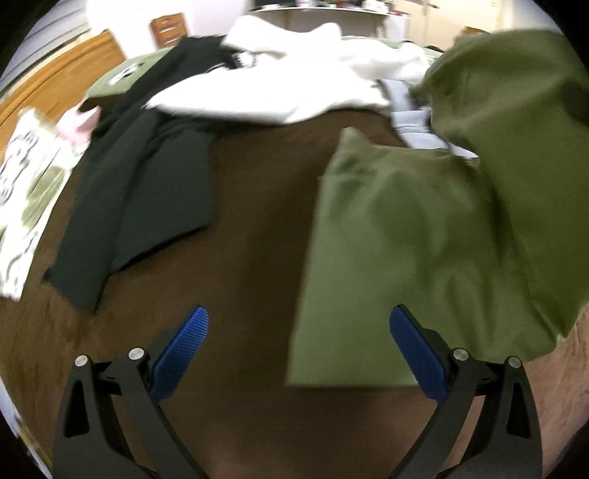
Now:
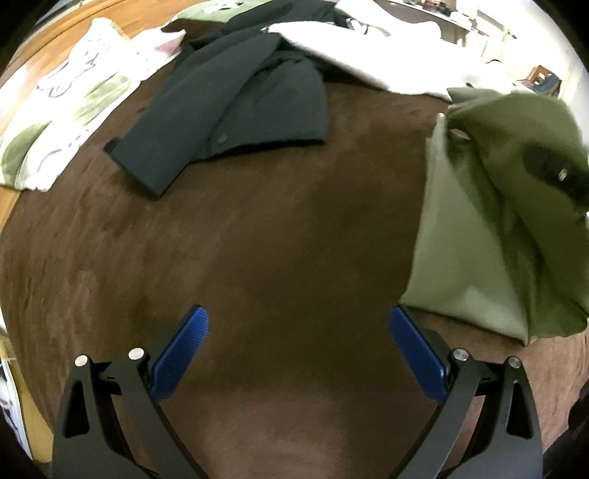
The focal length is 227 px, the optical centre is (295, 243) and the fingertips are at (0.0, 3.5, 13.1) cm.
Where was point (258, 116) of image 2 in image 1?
[145, 218]
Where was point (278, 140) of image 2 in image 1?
[166, 239]
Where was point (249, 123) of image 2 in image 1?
[139, 228]
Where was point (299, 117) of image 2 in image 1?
[181, 207]
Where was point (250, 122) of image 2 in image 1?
[139, 226]
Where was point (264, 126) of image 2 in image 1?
[151, 228]
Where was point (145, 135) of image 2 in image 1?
[68, 261]
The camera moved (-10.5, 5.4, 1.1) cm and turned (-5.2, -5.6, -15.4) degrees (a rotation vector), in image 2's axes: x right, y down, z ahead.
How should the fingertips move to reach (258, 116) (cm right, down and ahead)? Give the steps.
Match in image 1: (145, 218)
Lens distortion: too large to triangulate
Depth by eye ≈ 24.6 cm
Right of the camera ≈ -4.6 cm
Down from the camera ≈ -15.7 cm
Offset = (right, down, depth) − fingertips = (-4.6, -15.7, 24.6) − (0.0, 3.5, 13.1) = (-4.6, -19.2, 11.5) cm
Is that point where the fingertips would close? no
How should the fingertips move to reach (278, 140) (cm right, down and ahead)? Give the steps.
Match in image 1: (166, 239)
Lens distortion: too large to triangulate
Depth by eye ≈ 25.0 cm
Right of the camera ≈ -2.0 cm
Down from the camera ≈ -12.2 cm
Offset = (right, down, depth) − fingertips = (-2.0, -12.2, 25.0) − (0.0, 3.5, 13.1) = (-2.0, -15.7, 11.9) cm
Is that point where the fingertips would close? no
